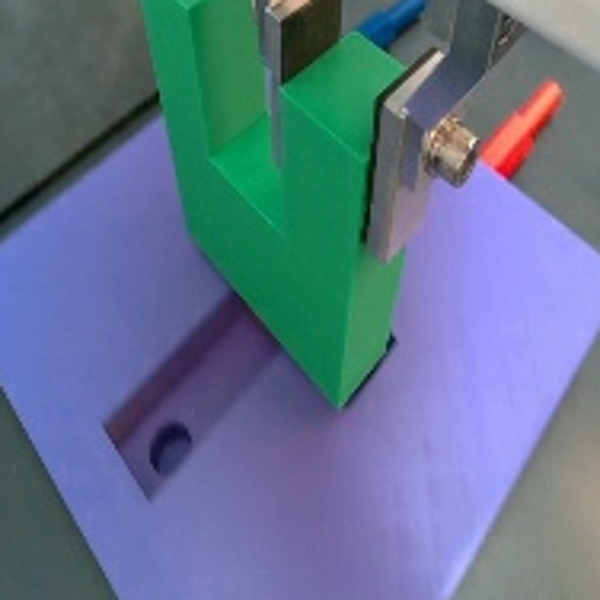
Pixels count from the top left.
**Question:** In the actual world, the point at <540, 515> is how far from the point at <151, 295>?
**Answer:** That's roughly 0.203 meters.

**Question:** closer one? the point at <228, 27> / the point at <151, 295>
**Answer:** The point at <228, 27>, by the look of it.

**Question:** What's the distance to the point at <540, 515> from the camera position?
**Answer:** Maybe 0.240 meters.

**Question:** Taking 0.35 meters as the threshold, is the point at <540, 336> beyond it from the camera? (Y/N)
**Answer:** N

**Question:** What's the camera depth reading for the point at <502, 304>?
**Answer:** Estimated at 0.227 meters.

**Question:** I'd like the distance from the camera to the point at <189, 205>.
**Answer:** It's 0.227 meters away.

